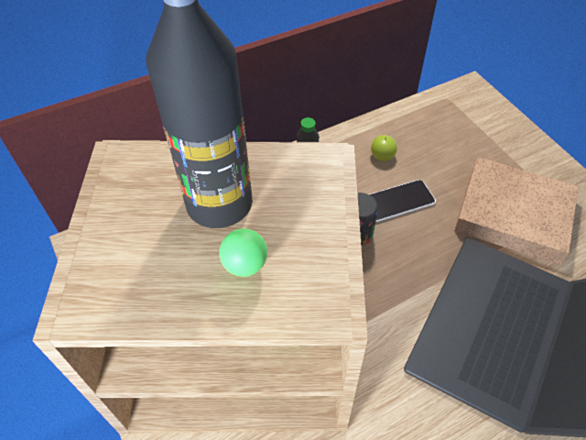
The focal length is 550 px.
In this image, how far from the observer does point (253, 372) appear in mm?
775

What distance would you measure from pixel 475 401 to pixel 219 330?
523 mm

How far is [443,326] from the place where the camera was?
1002mm

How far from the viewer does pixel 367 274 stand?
1.085 meters

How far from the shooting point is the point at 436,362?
961 mm

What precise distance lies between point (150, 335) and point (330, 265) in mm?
223

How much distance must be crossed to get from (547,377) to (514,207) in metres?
0.357

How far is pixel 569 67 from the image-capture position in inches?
95.44

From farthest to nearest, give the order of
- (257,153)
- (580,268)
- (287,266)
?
(580,268), (257,153), (287,266)

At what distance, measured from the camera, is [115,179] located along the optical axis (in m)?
0.764

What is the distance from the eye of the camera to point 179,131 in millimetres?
581

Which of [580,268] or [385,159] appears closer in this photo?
[580,268]

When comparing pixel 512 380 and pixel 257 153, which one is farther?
pixel 512 380

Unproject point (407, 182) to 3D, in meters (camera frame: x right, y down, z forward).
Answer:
(0.257, -0.083, 1.215)

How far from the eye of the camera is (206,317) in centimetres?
63.8

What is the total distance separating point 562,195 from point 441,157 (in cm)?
27.8

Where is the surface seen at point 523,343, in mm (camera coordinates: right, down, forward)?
(419, 225, 978)
